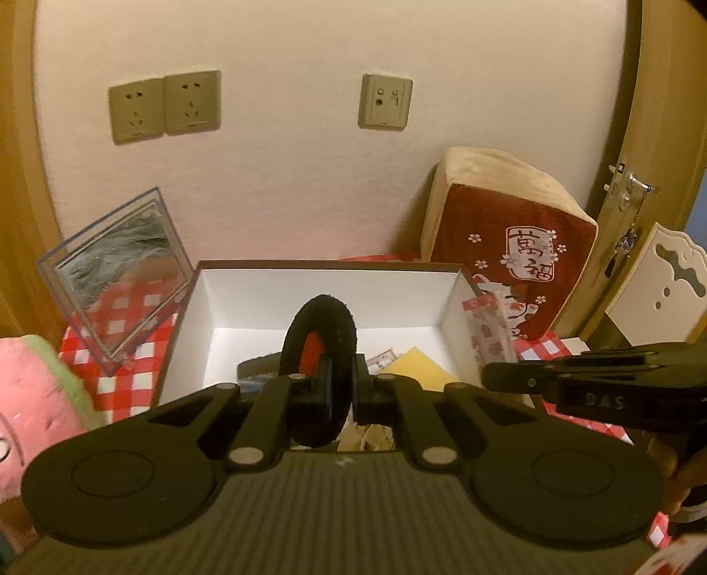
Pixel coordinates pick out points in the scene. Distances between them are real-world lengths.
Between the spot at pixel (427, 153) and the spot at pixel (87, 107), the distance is 0.574 m.
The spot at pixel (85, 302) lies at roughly 0.318 m from the camera.
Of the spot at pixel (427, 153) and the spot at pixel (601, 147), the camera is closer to the spot at pixel (427, 153).
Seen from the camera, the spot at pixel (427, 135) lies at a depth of 0.531 m.
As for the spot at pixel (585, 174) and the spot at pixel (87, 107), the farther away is the spot at pixel (585, 174).
